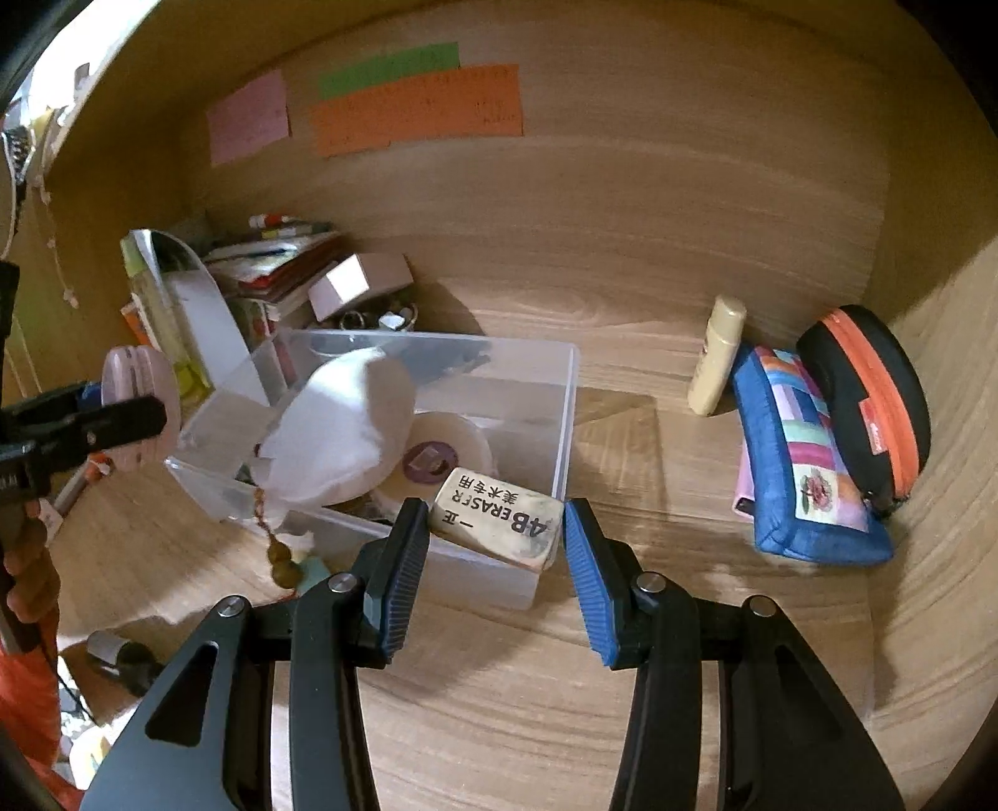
Suppose the photo fades out column by column, beginning on the left. Is the cream bottle seen at x=725, y=322 gone before the middle of the picture?
a: no
b: yes
-> a
Which side of the worn white eraser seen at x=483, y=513, right or left from the camera's view, is nearer to the cream bottle seen at x=725, y=322 for a hand to reach in?
a: left
b: right
-> b
If a radar at the camera scanned the scene, which of the tape roll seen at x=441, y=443 or the worn white eraser would give the shorter echo delay?
a: the tape roll
b: the worn white eraser
-> b
